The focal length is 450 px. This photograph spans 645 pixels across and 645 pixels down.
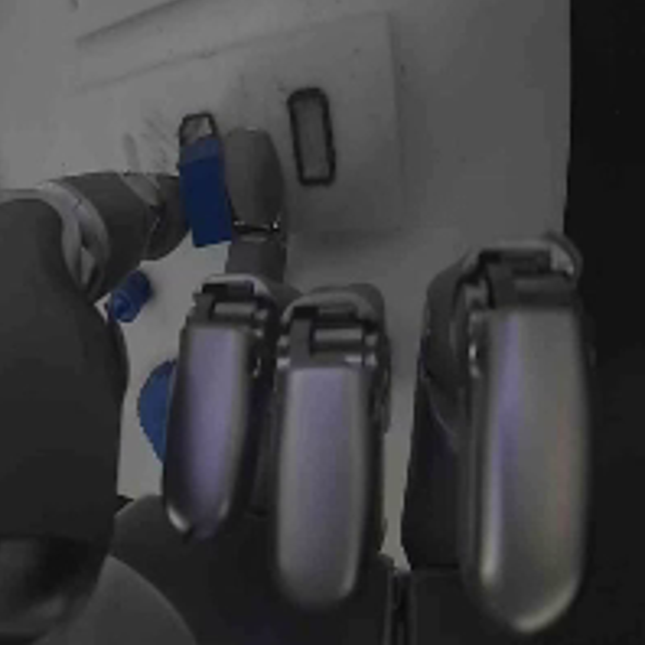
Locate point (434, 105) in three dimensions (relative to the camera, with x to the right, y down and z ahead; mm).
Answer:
(35, -49, 126)

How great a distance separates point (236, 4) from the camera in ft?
0.389

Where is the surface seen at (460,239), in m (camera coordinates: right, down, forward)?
(0.046, -0.020, 0.144)

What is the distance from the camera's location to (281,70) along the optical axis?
0.120 meters

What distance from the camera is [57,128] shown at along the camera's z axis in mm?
147

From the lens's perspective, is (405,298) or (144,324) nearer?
(405,298)

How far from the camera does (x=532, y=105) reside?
122mm

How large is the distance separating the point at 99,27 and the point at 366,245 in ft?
0.352

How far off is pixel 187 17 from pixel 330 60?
4.8 centimetres

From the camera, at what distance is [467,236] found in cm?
14.3

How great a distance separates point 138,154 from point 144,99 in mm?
17

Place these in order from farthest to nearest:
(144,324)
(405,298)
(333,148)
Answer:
(144,324), (405,298), (333,148)

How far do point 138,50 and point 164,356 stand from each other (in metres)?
0.112

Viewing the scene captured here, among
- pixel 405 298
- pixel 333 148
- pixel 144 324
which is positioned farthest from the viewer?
pixel 144 324

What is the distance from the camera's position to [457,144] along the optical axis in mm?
131

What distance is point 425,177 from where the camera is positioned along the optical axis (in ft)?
0.449

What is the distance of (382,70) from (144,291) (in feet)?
0.388

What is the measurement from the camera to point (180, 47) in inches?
4.99

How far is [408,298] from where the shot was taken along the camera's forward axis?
0.516ft

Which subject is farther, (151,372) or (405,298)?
(151,372)

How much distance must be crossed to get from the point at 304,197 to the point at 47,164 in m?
0.113

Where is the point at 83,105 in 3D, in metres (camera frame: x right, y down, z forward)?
(-0.082, -0.062, 0.132)
